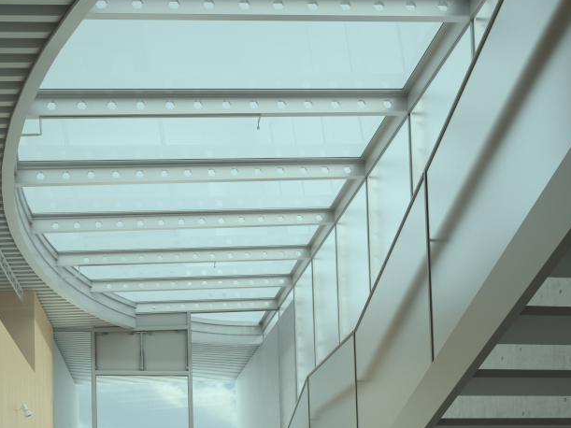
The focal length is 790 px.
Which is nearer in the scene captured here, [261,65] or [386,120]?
[261,65]

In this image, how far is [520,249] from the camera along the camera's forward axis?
123 inches

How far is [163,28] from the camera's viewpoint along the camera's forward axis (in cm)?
821

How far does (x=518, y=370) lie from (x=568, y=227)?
113 cm

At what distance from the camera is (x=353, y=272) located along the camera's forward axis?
1163 centimetres

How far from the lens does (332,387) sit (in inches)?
233

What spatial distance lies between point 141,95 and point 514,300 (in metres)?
6.71

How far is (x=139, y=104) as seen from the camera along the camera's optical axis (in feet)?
30.9

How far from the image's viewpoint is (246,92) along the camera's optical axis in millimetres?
9397

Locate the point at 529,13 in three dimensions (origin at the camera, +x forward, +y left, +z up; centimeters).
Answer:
(334, -89, 69)

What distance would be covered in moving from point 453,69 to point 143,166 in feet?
13.6

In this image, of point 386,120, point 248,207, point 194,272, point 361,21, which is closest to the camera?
point 361,21

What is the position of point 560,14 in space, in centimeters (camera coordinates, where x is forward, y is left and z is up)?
(310, -93, 64)

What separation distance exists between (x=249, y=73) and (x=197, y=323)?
29.3 feet

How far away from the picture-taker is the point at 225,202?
12288 mm

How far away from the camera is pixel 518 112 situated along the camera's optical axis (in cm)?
333

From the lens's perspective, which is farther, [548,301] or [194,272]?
[194,272]

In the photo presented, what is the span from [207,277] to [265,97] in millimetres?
6739

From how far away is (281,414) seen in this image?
54.2 feet

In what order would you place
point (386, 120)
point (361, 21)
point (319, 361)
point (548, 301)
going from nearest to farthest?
point (548, 301) → point (361, 21) → point (386, 120) → point (319, 361)

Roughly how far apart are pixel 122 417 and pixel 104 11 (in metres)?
10.4

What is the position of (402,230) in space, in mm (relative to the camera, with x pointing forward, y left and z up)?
(4592, -640, -91)

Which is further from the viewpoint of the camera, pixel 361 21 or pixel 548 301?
pixel 361 21
